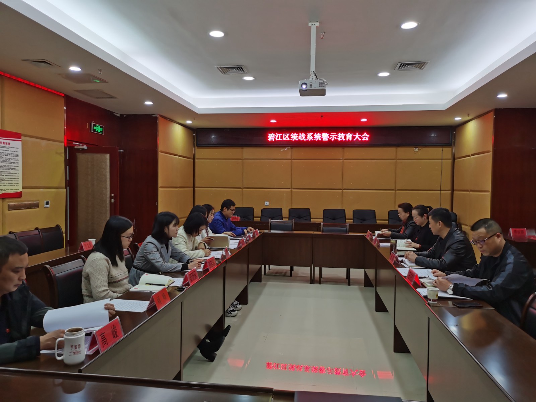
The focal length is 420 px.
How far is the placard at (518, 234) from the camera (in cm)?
584.0
